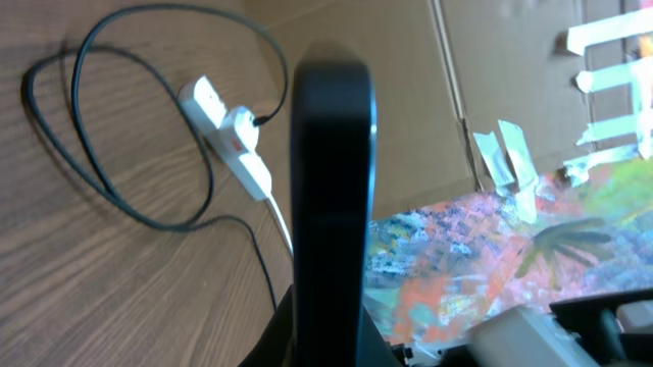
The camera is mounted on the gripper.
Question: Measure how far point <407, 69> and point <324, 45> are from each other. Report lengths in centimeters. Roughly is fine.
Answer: 22 centimeters

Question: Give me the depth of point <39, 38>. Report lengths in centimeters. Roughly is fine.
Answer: 25 centimeters

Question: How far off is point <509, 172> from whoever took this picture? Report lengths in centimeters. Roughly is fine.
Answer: 93 centimeters

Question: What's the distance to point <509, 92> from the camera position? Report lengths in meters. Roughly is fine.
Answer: 0.85 meters

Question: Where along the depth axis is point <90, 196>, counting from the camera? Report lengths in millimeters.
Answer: 252 millimeters

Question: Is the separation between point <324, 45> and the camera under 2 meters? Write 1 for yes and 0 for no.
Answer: 1

